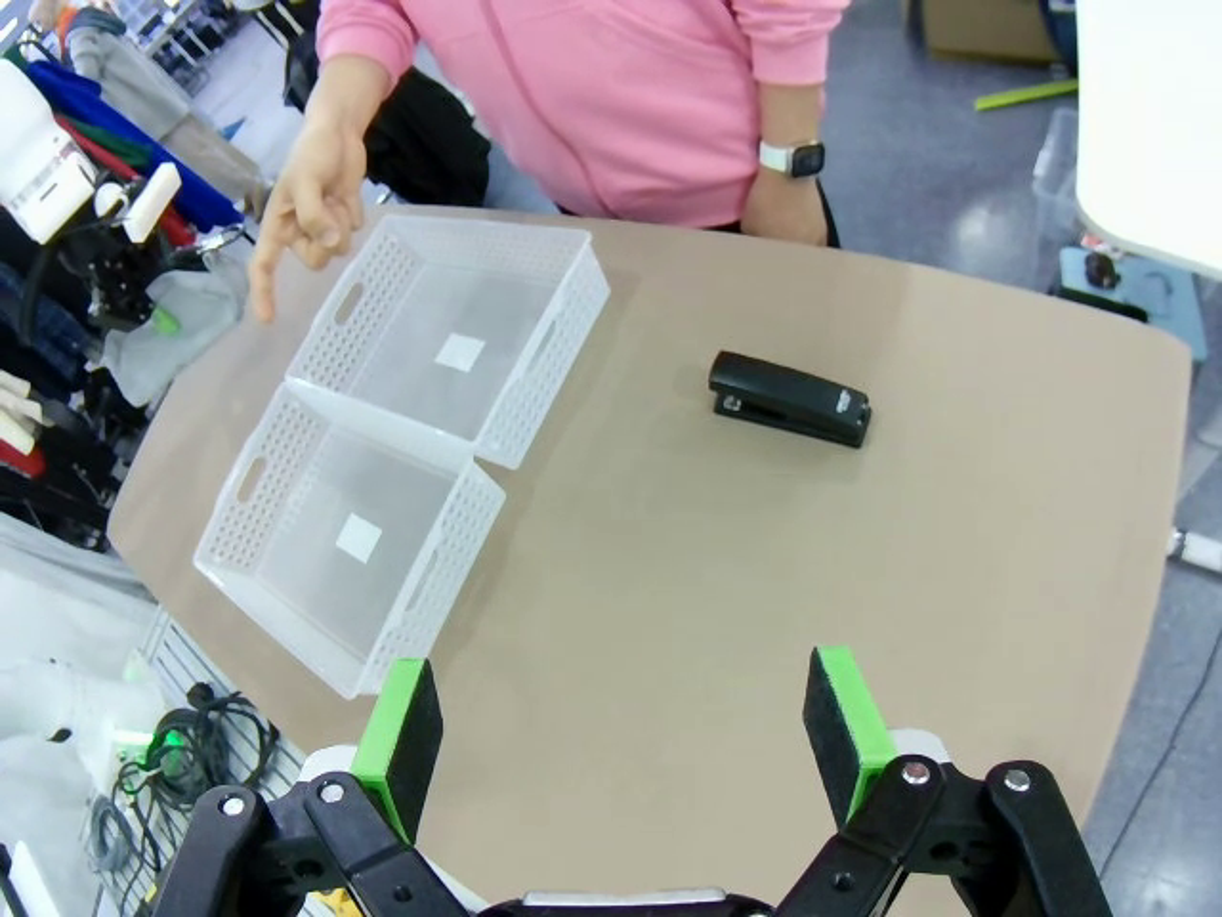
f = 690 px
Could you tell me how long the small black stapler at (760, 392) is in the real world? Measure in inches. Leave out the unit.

4.6

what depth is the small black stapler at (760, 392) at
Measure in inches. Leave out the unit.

18.7

